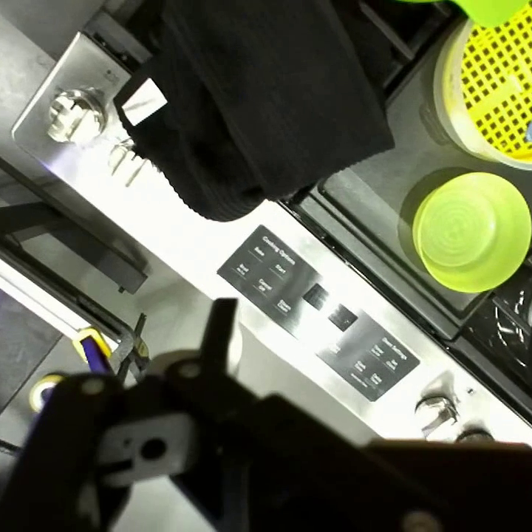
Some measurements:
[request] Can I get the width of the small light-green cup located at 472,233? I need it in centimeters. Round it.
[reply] 12 centimeters
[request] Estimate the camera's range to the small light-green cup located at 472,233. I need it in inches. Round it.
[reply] 23 inches
